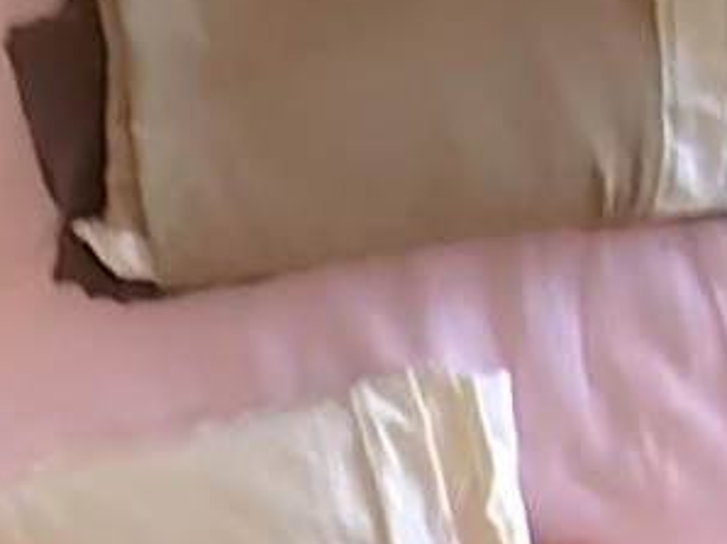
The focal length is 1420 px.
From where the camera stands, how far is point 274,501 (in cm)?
47.8

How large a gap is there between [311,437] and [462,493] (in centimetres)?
5.8

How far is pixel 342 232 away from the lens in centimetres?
47.4

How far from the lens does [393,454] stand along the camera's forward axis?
1.592 ft

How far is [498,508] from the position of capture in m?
0.50

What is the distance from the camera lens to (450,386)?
0.49 meters

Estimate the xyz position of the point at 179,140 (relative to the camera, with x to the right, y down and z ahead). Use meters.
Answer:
(-0.060, -0.043, 0.463)

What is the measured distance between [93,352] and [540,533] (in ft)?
0.58

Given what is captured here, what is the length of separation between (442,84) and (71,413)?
0.18 meters

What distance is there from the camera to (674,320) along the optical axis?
52.5 cm

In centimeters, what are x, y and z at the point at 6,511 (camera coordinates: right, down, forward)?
(-12.4, 8.3, 48.6)

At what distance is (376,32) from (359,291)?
0.10 m

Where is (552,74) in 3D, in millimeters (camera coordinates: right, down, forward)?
(61, -64, 468)

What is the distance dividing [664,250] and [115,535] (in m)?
0.22

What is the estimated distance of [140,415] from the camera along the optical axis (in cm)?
51.5

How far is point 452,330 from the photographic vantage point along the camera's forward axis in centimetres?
52.1

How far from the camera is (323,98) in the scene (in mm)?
464
